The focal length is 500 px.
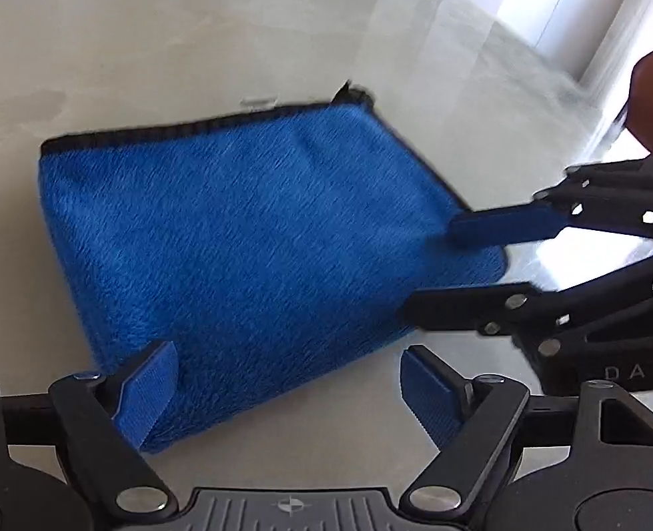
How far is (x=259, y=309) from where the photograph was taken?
17.3cm

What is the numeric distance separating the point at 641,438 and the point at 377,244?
0.150 metres

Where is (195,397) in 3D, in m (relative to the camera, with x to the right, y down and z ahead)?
(-0.039, 0.040, 0.145)

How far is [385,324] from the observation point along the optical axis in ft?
0.624

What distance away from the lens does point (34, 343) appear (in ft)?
0.515

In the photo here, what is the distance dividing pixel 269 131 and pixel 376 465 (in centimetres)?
16.0

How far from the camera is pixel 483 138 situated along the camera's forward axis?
34.2cm

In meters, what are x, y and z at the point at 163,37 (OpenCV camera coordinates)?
(-0.113, -0.160, 0.314)

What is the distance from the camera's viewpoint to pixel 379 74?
35.9 cm

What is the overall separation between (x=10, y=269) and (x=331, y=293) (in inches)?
5.05

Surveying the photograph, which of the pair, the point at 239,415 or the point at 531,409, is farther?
the point at 239,415

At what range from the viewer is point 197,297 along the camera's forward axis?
16.7 cm

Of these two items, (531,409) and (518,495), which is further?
(531,409)

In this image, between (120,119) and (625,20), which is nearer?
(120,119)

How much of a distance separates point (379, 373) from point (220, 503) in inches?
5.30

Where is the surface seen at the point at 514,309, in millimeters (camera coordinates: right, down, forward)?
(64, 15, 162)

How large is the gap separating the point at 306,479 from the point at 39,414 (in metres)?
0.100

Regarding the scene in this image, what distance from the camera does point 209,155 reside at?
21.1 cm

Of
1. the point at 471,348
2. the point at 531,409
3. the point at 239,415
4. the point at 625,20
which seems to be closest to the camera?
the point at 531,409

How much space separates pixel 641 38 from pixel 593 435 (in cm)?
232.0

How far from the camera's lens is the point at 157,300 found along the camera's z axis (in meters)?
0.159

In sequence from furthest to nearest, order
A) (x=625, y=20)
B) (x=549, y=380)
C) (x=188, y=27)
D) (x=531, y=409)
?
1. (x=625, y=20)
2. (x=188, y=27)
3. (x=549, y=380)
4. (x=531, y=409)

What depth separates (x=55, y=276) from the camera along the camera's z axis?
17.7 cm
